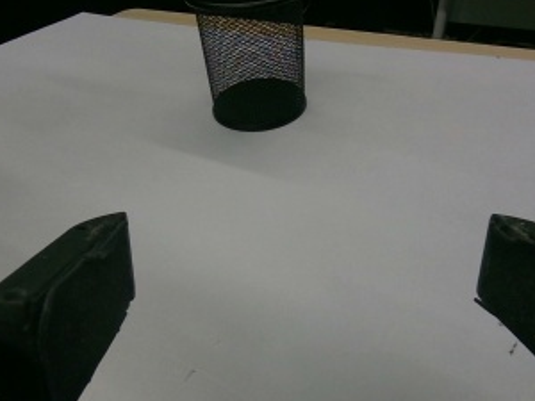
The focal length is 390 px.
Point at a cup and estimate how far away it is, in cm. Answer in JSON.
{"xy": [254, 63], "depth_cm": 27.9}
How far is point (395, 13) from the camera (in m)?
1.73
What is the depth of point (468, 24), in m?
1.57
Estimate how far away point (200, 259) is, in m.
0.22
